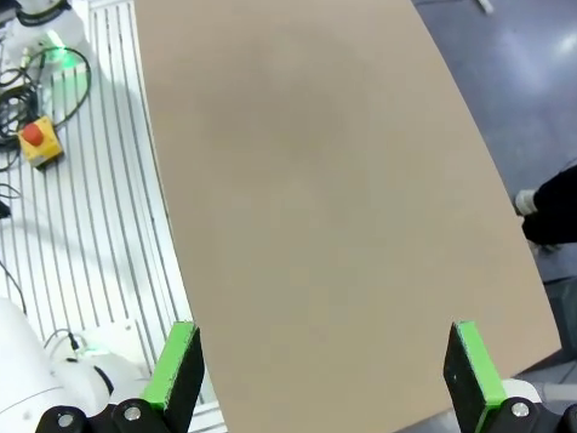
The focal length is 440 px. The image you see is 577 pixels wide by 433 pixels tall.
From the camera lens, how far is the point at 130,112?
887 mm

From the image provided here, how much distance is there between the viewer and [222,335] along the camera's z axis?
632 mm

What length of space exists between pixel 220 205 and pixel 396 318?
1.092 ft

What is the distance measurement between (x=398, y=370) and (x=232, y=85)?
56.2 centimetres

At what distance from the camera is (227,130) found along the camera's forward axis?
0.738 m

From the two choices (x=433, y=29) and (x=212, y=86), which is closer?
(x=212, y=86)

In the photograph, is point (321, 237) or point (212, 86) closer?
point (321, 237)

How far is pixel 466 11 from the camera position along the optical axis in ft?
6.979

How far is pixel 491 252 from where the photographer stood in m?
0.720

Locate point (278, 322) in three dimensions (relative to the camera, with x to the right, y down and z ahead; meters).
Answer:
(-0.016, 0.158, 0.647)

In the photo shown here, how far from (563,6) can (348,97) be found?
259.6 centimetres

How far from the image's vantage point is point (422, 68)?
0.830m

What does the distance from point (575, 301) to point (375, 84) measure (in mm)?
1012

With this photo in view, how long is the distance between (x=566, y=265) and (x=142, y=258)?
179.0cm

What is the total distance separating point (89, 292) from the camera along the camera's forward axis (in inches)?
29.97

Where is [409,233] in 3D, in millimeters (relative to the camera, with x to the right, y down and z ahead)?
(201, 28, 713)

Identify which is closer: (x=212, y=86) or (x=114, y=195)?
(x=212, y=86)

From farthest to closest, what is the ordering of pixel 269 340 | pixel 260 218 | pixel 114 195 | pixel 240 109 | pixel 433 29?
1. pixel 433 29
2. pixel 114 195
3. pixel 240 109
4. pixel 260 218
5. pixel 269 340

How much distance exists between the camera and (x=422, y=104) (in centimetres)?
80.0

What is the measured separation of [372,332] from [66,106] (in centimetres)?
78.9

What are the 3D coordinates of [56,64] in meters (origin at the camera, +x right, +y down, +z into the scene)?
(-0.548, -0.353, 0.890)

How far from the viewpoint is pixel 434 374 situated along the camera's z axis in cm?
64.2

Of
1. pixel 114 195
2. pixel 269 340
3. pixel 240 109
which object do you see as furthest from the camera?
pixel 114 195
